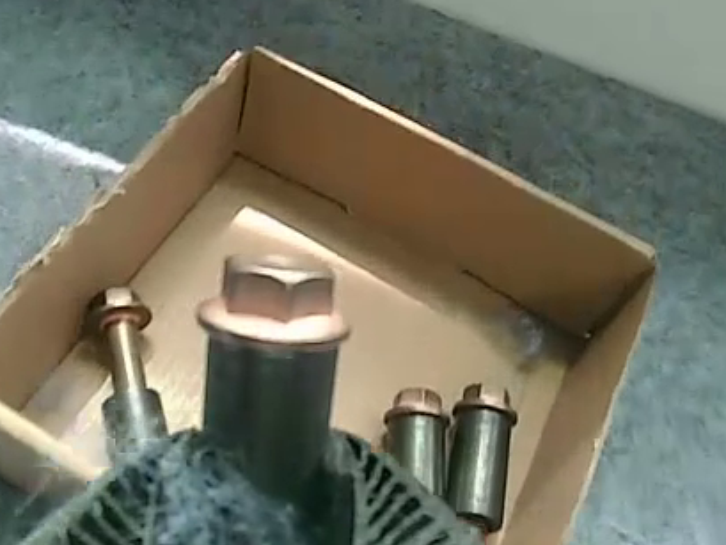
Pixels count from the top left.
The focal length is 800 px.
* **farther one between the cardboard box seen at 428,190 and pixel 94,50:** pixel 94,50
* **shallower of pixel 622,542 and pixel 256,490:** pixel 256,490
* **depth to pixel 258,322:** 4.0in
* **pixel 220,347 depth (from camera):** 4.0in
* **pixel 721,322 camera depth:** 12.7in
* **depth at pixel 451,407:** 10.7in
